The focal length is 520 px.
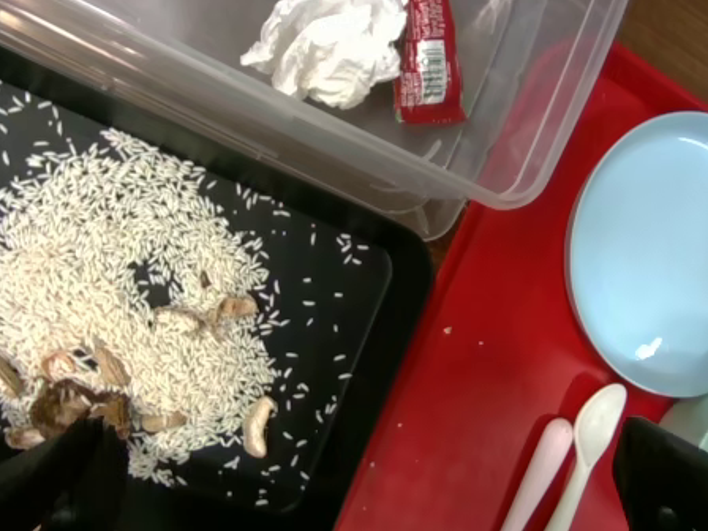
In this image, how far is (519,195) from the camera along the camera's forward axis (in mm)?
205

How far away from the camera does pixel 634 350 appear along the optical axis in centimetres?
33.9

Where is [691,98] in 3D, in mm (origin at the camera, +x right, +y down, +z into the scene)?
(222, -110, 327)

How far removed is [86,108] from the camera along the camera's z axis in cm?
25.9

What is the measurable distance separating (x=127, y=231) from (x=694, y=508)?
264 mm

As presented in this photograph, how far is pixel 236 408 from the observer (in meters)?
0.28

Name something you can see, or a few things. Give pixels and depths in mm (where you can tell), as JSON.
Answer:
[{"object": "red-and-white wrapper", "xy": [425, 49], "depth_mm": 272}, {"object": "clear tub", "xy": [560, 122]}, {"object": "crumpled tissue", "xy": [331, 43], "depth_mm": 257}]

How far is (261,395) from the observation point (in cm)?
28.7

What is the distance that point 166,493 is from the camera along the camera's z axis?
27.7cm

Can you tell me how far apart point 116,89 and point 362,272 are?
0.16 m

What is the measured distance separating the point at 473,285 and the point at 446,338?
0.121 ft

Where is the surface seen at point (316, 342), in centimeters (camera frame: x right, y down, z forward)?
(-2.1, 4.4, 29.4)

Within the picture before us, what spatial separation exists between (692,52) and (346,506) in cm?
38.1

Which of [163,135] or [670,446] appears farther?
[163,135]

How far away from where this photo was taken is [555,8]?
305 millimetres

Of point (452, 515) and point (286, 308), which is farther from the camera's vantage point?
point (452, 515)

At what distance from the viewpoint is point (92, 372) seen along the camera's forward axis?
265mm

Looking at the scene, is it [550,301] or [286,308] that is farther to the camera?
[550,301]
